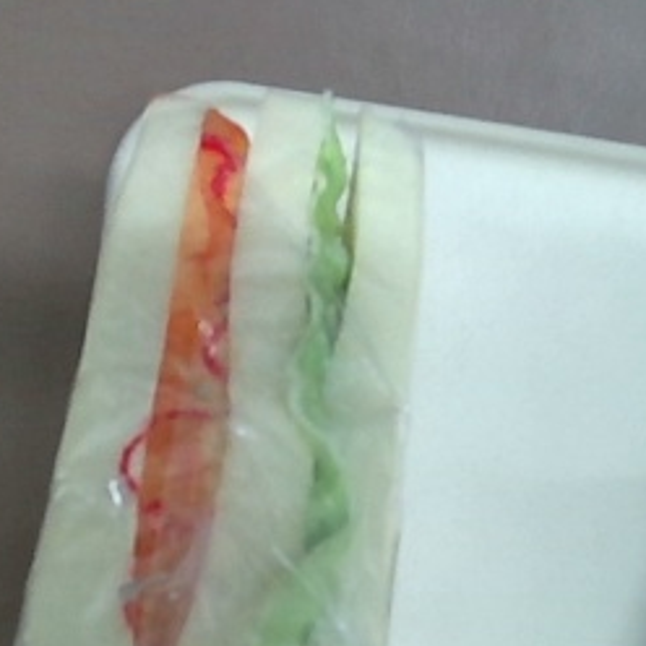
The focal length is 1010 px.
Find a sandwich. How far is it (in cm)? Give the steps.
Location: (222, 566)
Opposite edges: (43, 529), (394, 577)
Size in the image = √((394 − 43)² + (577 − 529)²) = 354 px
Real size ≈ 4.1 cm
Depth = focal length × real size / size in the image = 1010 × 4.1 / 354 = 11.7 cm
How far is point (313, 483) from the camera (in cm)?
11.7
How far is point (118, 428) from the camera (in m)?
0.120
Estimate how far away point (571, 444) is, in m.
0.324
